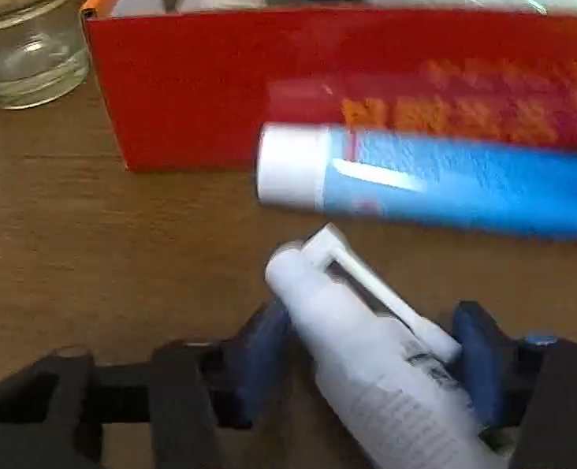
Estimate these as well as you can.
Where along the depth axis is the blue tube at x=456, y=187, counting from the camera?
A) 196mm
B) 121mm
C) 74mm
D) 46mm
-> A
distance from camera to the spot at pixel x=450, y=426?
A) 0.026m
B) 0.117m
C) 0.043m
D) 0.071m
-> B
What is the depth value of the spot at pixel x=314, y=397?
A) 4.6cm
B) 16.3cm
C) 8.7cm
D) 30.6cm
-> B
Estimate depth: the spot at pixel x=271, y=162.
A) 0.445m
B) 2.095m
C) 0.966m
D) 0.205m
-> D
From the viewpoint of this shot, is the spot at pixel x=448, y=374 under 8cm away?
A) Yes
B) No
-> B
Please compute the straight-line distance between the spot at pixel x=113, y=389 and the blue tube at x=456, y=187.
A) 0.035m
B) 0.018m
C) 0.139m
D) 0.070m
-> C
